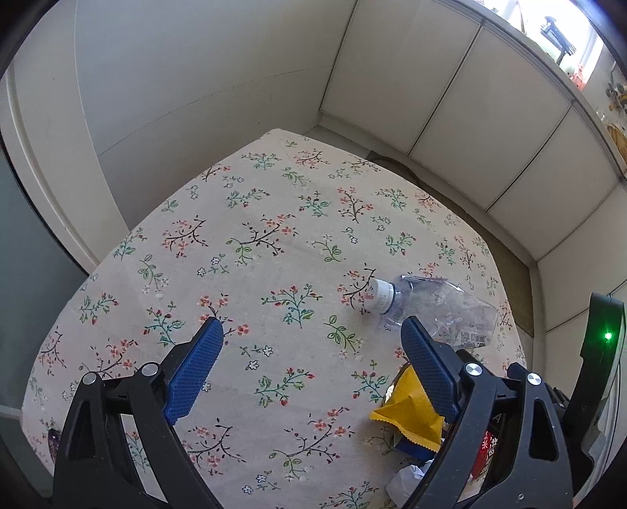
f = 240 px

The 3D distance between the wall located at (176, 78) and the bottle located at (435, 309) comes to 48.7 cm.
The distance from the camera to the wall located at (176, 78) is 25.9 cm.
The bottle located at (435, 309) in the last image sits 23.3 cm from the camera.
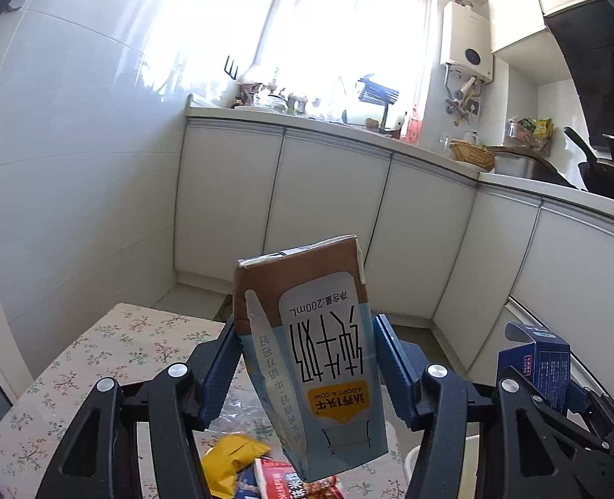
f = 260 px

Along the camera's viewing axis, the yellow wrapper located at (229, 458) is 22.6 cm out.
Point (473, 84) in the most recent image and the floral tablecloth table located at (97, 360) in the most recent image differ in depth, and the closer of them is the floral tablecloth table located at (97, 360) in the most recent image.
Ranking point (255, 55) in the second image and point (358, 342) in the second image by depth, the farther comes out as point (255, 55) in the second image.
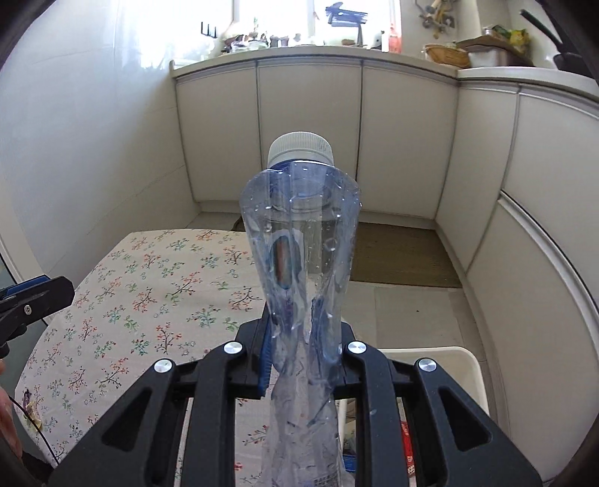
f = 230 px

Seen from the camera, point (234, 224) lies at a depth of 106.0 cm.
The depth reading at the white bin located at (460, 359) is 25.8 cm.
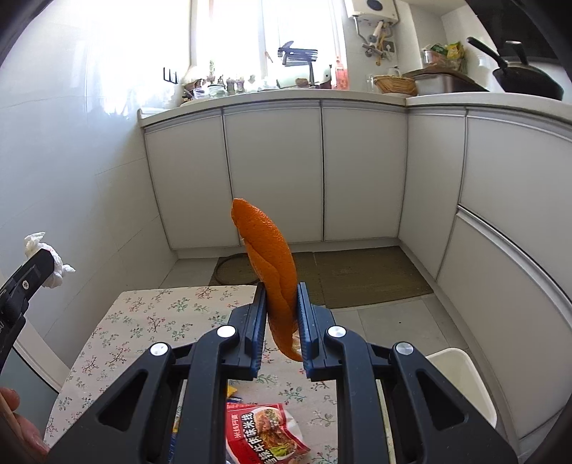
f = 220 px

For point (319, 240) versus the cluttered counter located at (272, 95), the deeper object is point (319, 240).
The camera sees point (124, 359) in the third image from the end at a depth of 35.0 cm.
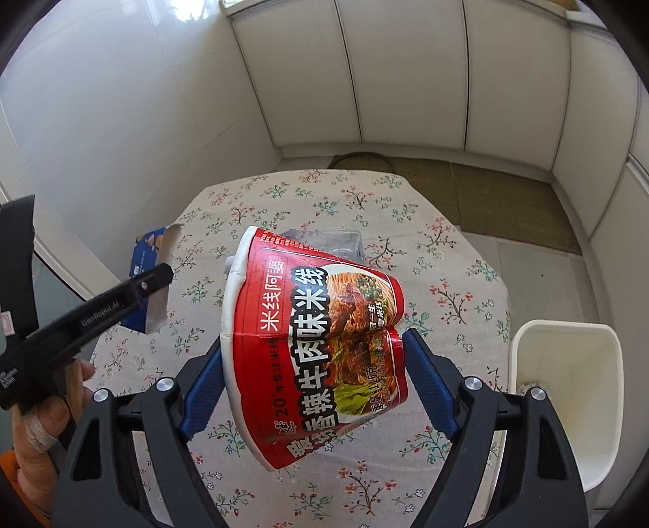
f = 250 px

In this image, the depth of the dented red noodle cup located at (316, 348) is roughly 9.9 cm.
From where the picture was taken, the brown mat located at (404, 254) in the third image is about 85.5 cm away.
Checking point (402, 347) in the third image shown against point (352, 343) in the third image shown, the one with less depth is point (352, 343) in the third image shown.
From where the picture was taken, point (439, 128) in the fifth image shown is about 71.0 cm away.
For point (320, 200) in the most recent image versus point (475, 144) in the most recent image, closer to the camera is point (320, 200) in the most recent image.
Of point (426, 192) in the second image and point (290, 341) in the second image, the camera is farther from point (426, 192) in the second image.
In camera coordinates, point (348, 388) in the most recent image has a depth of 10.0 cm.
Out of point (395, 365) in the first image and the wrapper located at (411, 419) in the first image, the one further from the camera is point (395, 365) in the first image.
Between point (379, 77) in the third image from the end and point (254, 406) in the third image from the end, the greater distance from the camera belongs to point (379, 77) in the third image from the end.
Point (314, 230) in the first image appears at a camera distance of 27.5 cm.
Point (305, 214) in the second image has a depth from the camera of 96.0 cm.
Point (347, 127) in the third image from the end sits 77.7 cm from the camera.
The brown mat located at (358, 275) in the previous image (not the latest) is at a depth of 92.4 cm.
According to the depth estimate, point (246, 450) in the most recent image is 19.6 cm from the camera.
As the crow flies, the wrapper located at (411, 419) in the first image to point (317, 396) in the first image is 8.8 cm.
